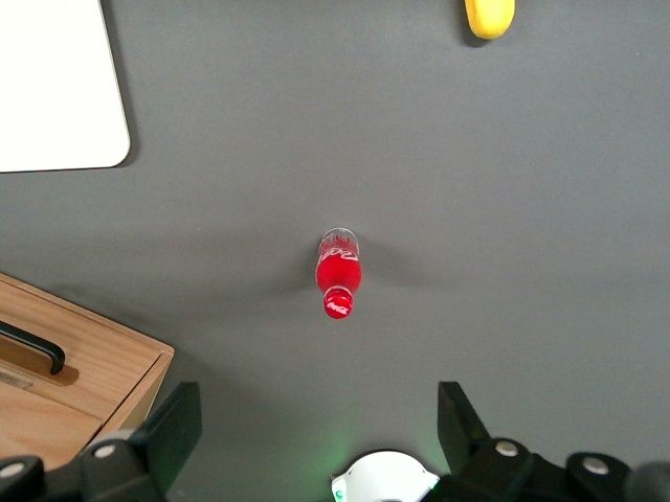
**Question:** please estimate depth for the spot at pixel (562,378)
**Answer:** 63.0 cm

**Question:** Estimate the true distance between the spot at pixel (191,155) and the spot at pixel (57,391).
**Answer:** 31.6 cm

**Question:** Please tell me the depth of the spot at pixel (179,136) as seen from the camera.
**Answer:** 50.8 cm

**Question:** Is the spot at pixel (57,391) more distant from the camera than 60 cm? Yes or no?
**Answer:** No

**Question:** How far would I have to move to get from the spot at pixel (440,334) to the spot at pixel (340,89) in a straight line?
**Answer:** 37.1 cm

**Question:** What's the camera depth reading for the spot at pixel (340,89)?
**Answer:** 49.1 cm

